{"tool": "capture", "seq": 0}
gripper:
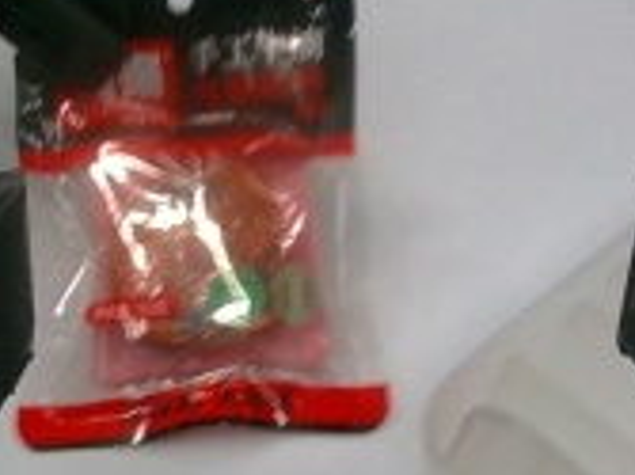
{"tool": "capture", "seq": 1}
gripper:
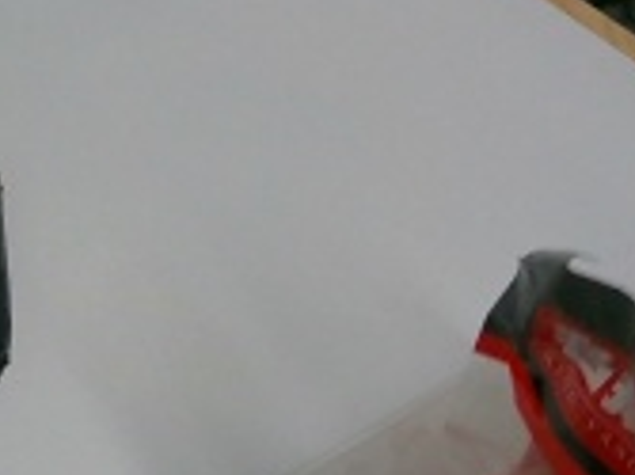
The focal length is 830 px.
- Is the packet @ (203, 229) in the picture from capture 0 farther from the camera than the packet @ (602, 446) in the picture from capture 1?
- yes
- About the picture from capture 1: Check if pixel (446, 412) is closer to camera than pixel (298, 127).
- yes
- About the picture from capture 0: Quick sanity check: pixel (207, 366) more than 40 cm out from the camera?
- no
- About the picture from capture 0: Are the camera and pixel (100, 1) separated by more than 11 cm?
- yes
